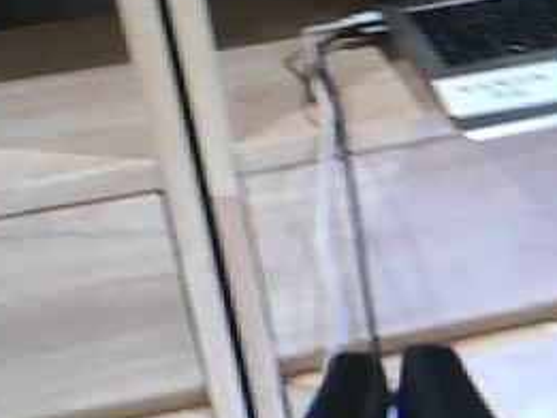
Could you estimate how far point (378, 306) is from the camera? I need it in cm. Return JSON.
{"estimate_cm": 65.6}

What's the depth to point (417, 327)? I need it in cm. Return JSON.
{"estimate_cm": 66.7}

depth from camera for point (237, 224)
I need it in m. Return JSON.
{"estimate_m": 0.619}

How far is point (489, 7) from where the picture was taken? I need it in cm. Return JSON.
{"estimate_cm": 70.4}

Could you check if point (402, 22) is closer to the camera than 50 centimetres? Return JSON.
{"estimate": false}

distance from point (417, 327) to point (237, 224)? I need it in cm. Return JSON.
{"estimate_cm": 13.8}

